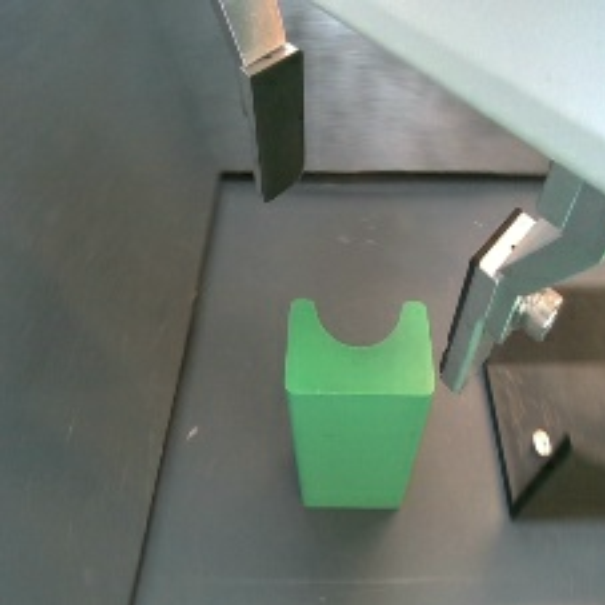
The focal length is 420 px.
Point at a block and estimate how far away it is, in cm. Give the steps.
Pixel: (358, 417)
Endpoints: (288, 402), (426, 406)
Apparent size = √((426 - 288)² + (406 - 402)²) = 138 px
Physical size ≈ 5.6 cm
Distance from the camera = focal length · physical size / apparent size = 420 · 5.6 / 138 = 17.0 cm
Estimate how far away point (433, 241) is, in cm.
33.9
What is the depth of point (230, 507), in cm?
24.4
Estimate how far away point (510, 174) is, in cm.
36.4
